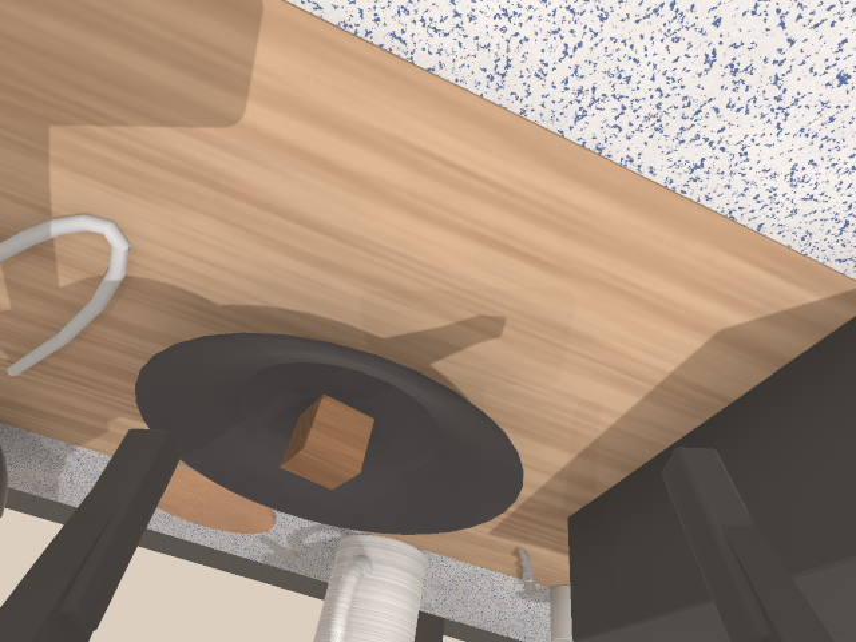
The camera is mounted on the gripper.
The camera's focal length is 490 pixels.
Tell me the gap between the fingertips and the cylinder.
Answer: It's 33.1 centimeters.
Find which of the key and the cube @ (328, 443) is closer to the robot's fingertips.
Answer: It would be the cube.
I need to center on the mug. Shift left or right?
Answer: Left, that's it.
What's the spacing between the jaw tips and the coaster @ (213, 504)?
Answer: Roughly 30.7 centimeters.
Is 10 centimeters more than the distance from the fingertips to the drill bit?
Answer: No.
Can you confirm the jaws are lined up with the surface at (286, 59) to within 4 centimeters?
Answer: No.
